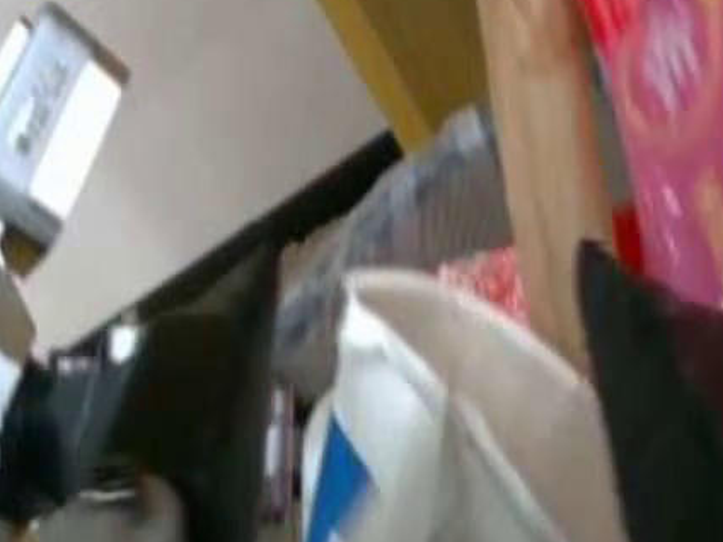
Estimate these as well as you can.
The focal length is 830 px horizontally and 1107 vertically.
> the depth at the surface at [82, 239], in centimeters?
108.6 centimeters
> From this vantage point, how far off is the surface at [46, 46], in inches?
9.1 inches
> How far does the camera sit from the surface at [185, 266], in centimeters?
108.4 centimeters
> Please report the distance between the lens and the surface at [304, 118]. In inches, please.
37.6 inches
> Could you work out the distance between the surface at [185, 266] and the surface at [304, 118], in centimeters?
24.5 centimeters
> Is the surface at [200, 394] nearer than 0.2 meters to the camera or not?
Yes
